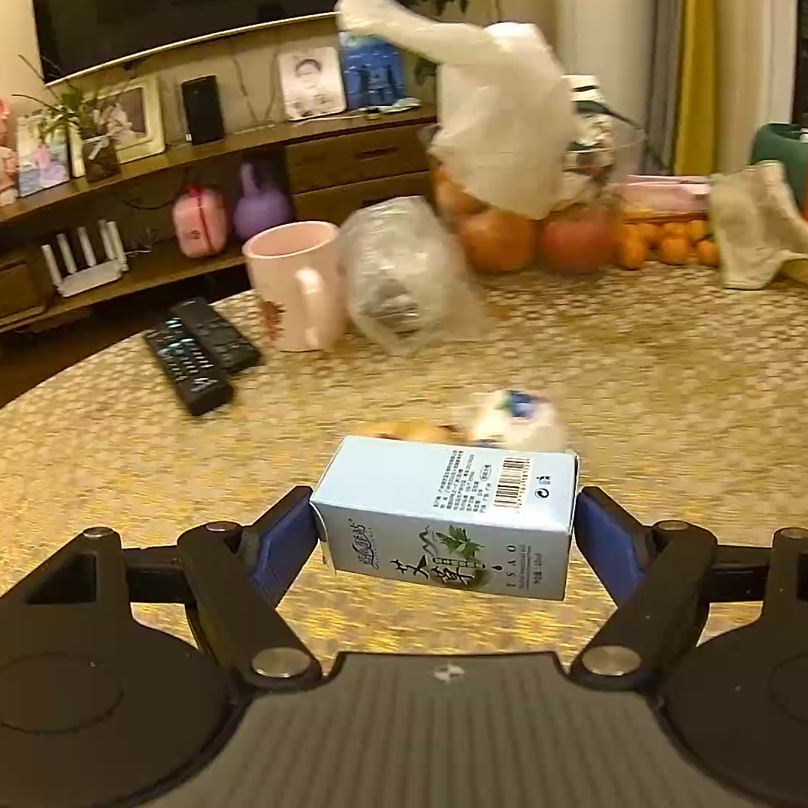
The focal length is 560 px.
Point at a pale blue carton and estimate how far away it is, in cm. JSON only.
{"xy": [449, 515], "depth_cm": 12.9}
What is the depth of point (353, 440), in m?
0.155
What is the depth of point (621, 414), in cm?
39.0
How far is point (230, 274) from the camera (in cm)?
158.3
